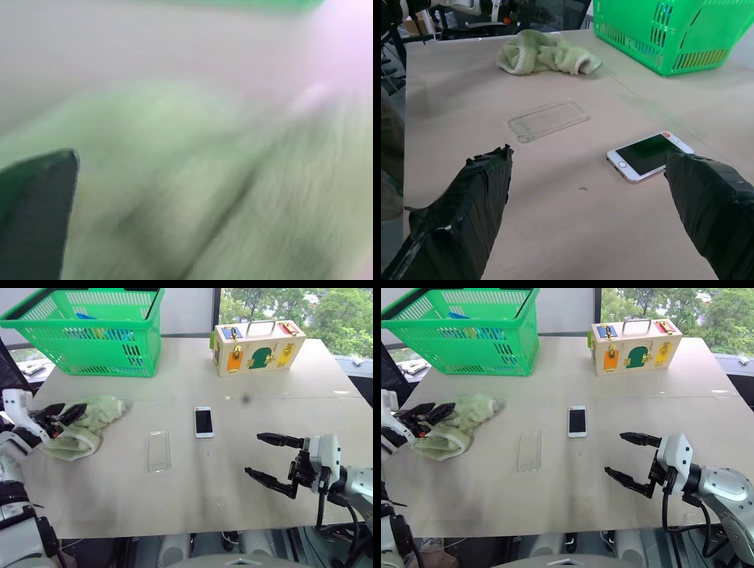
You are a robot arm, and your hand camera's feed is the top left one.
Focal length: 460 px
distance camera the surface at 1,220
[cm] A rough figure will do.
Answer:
7 cm.
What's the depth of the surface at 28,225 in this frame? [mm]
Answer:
73 mm.
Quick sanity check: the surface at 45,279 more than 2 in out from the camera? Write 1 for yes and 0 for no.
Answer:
1
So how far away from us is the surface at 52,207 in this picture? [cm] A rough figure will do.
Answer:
9 cm.
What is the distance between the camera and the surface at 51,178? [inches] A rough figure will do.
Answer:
3 in.
